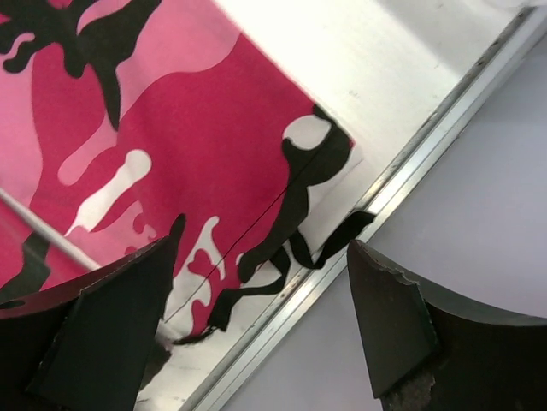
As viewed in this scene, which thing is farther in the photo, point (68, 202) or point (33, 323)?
point (68, 202)

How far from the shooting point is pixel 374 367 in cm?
11.3

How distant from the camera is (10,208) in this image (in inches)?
9.06

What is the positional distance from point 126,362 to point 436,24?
0.795 ft

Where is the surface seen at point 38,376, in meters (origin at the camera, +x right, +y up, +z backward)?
(-0.046, -0.032, -0.064)

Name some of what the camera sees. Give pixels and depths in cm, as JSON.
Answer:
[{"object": "loose black drawstring", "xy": [282, 259], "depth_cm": 23.1}, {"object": "hem", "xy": [229, 251], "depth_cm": 23.2}]

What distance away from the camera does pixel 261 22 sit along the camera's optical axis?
0.20 meters

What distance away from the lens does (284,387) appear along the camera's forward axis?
0.871 ft

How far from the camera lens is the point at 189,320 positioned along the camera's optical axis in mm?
240

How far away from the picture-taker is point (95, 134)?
0.722 feet

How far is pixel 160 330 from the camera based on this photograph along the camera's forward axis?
0.809 feet

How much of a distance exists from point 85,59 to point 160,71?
4.7 centimetres

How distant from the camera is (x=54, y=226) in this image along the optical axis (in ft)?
0.77

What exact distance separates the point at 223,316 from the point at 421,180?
170mm

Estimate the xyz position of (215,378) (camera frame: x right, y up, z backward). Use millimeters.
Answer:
(-47, -136, -271)

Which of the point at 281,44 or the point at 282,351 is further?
the point at 282,351

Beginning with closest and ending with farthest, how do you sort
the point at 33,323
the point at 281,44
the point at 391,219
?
the point at 33,323, the point at 281,44, the point at 391,219

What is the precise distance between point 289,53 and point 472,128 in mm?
136
